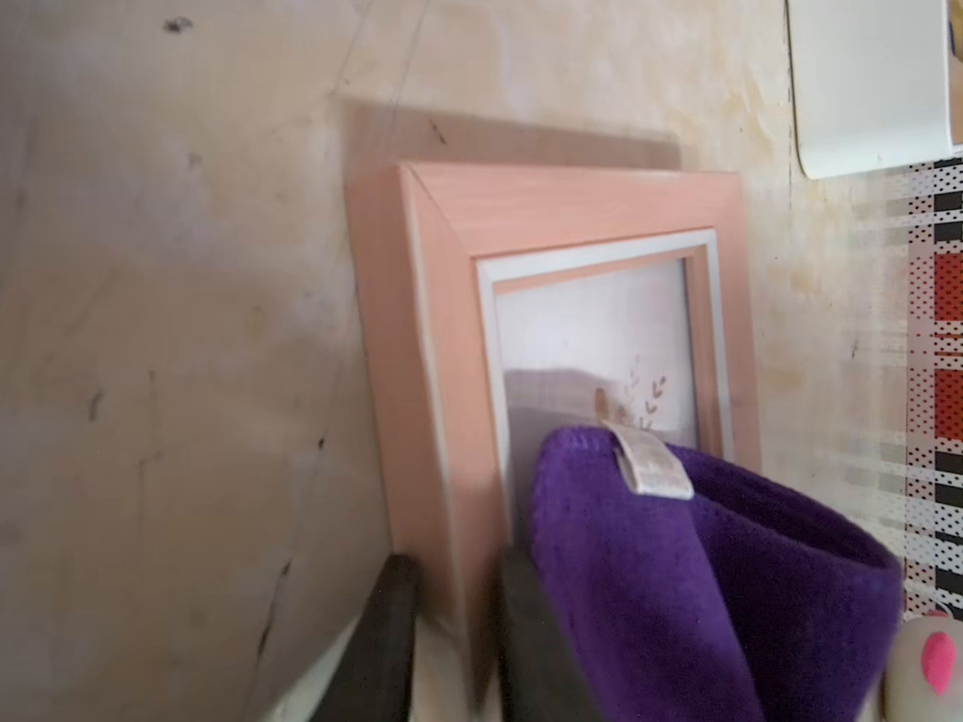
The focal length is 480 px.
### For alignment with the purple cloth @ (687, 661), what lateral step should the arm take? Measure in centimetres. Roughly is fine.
5 cm right

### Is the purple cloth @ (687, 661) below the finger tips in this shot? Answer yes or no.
Yes

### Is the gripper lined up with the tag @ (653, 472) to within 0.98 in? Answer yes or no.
No

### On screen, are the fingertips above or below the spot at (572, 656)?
Above

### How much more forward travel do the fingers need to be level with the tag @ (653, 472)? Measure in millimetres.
24 mm

